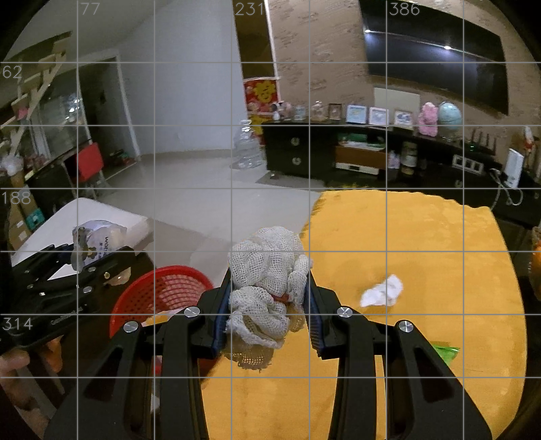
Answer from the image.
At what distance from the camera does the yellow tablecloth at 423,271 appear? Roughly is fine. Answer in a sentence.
From where the picture was taken, the yellow tablecloth at 423,271 is about 0.3 m away.

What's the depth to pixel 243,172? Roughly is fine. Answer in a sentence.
The z-distance from the camera to pixel 243,172 is 1.8 m.

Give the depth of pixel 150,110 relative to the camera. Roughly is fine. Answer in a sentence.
Along the camera's viewing axis, pixel 150,110 is 2.4 m out.

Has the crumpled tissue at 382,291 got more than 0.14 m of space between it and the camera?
yep

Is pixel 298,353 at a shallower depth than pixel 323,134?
yep

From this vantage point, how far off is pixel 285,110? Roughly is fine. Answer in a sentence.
Pixel 285,110 sits 1.3 m from the camera.

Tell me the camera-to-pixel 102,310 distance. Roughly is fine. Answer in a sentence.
The camera is separated from pixel 102,310 by 0.4 m.

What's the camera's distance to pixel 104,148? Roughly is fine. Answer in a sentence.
The depth of pixel 104,148 is 3.5 m.

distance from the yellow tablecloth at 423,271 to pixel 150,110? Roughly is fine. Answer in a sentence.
A straight line from the yellow tablecloth at 423,271 to pixel 150,110 would be 3.3 m long.

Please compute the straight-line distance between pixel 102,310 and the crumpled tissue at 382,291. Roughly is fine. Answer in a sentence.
Pixel 102,310 and the crumpled tissue at 382,291 are 0.7 m apart.

